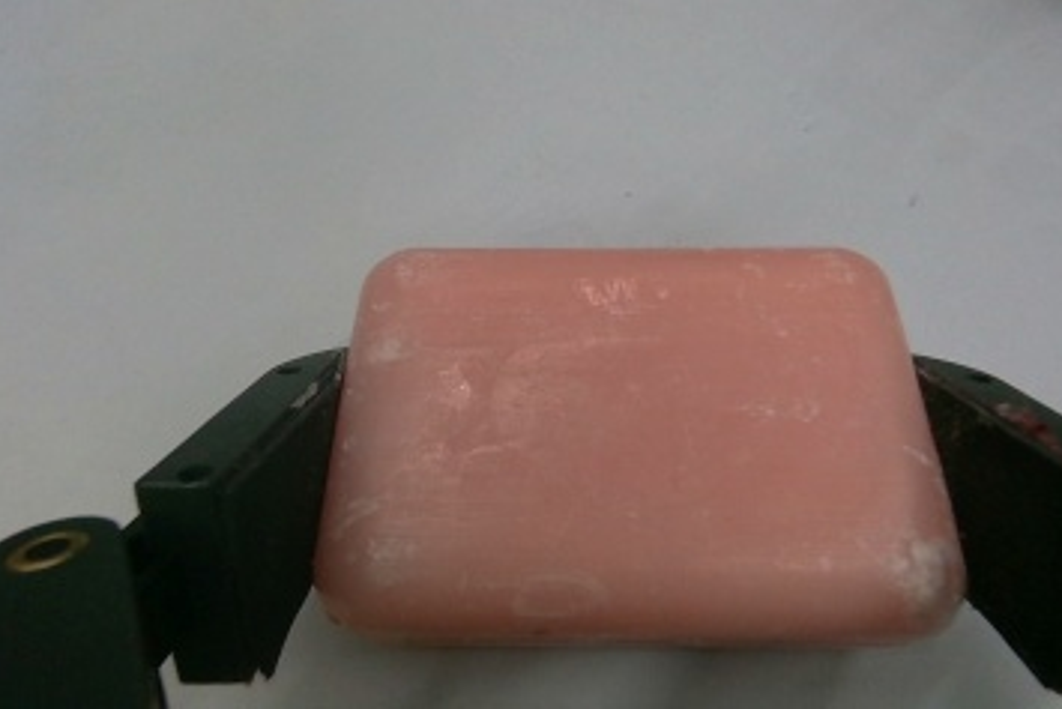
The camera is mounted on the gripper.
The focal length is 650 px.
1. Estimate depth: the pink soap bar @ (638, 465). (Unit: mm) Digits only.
72
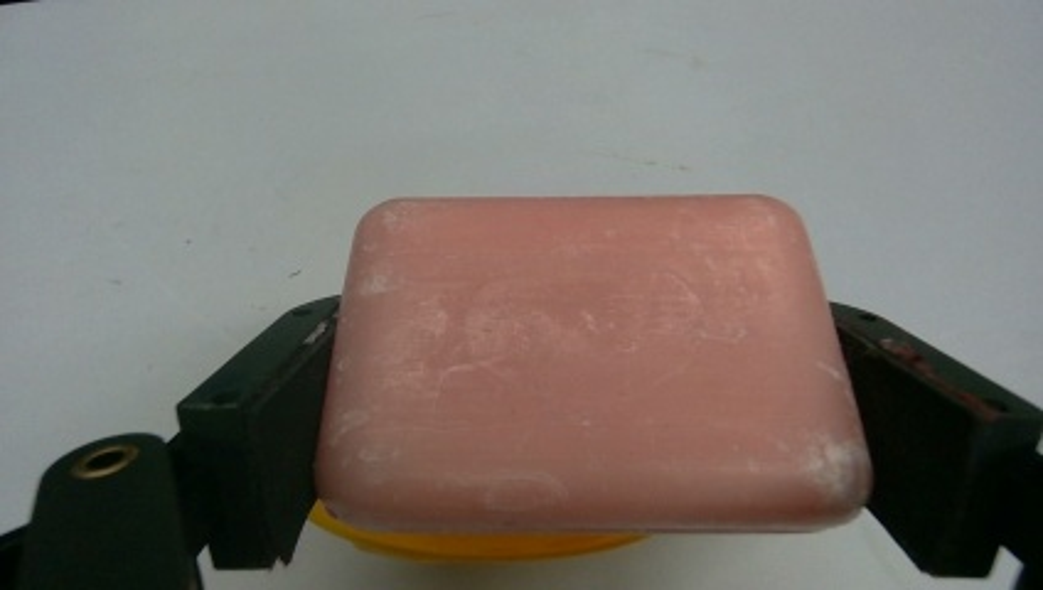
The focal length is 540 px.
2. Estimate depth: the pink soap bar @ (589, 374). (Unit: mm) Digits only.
73
